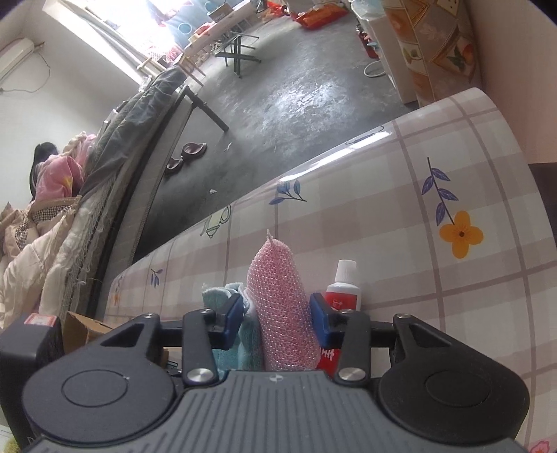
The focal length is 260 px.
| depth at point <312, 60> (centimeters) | 124.1 |
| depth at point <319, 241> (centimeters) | 22.8 |
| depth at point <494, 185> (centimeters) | 14.4 |
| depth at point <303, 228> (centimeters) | 24.3 |
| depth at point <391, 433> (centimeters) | 3.6 |
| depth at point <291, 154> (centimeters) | 97.7 |
